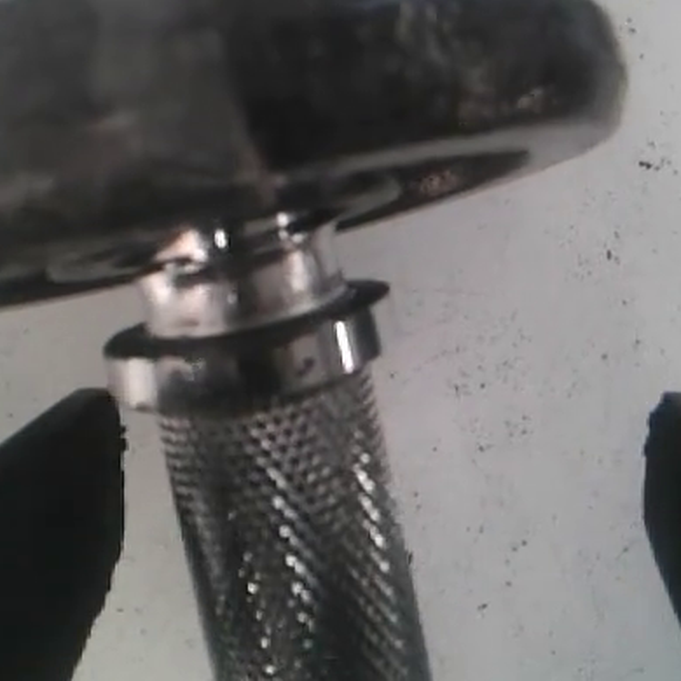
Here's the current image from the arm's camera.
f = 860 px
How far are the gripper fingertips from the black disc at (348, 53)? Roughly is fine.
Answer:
77 millimetres
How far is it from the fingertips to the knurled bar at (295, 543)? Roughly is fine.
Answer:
36 millimetres
